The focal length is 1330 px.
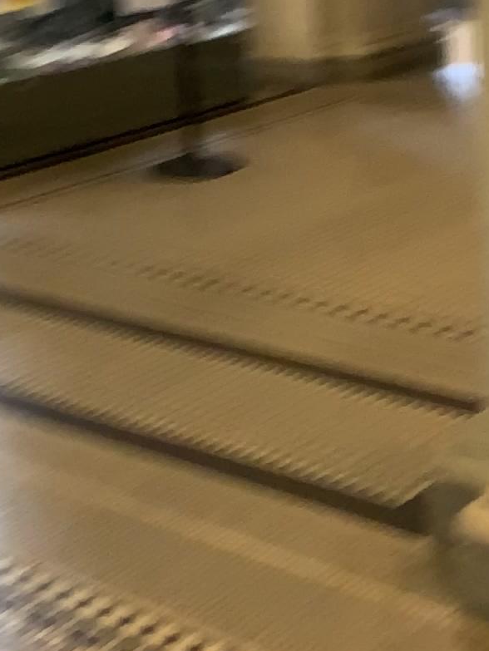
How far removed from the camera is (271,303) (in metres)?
4.48

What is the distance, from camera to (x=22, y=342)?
4.33 metres

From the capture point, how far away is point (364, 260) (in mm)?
4842

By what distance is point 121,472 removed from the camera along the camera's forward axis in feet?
11.1

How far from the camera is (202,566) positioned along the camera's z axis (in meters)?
2.92

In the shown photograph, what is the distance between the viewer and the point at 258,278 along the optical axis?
474 centimetres

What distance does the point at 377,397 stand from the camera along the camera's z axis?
144 inches

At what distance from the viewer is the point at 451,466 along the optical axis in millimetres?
3085
